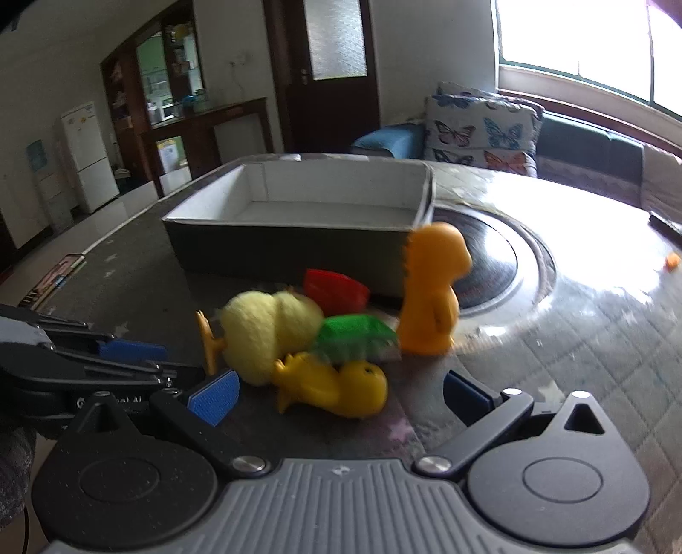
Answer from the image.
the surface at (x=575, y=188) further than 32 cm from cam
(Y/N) Y
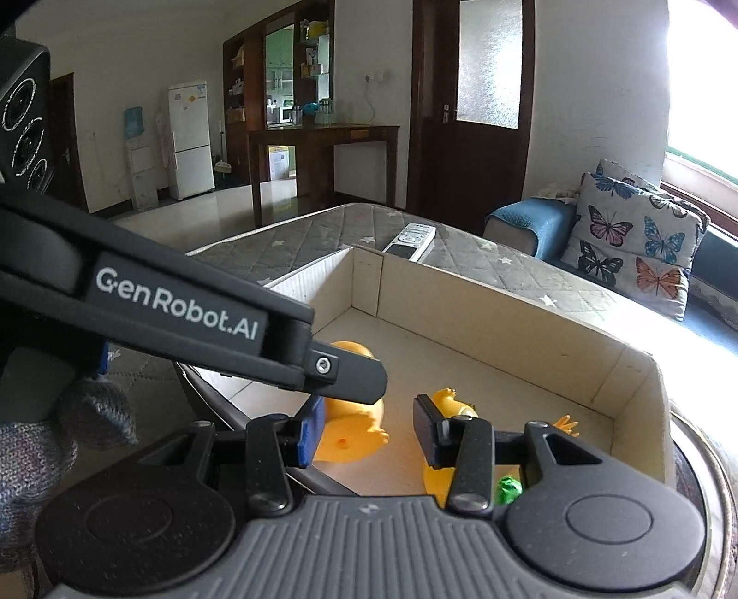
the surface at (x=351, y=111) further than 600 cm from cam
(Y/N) N
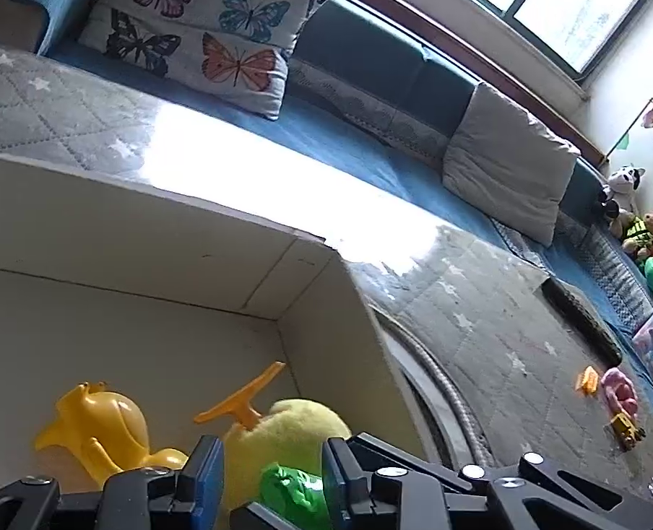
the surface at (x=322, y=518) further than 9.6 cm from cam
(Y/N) Y
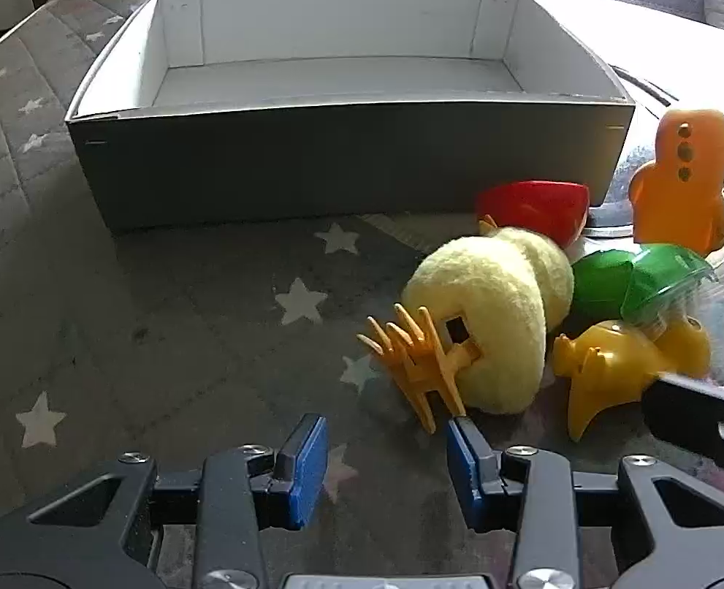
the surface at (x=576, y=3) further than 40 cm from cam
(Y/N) Y
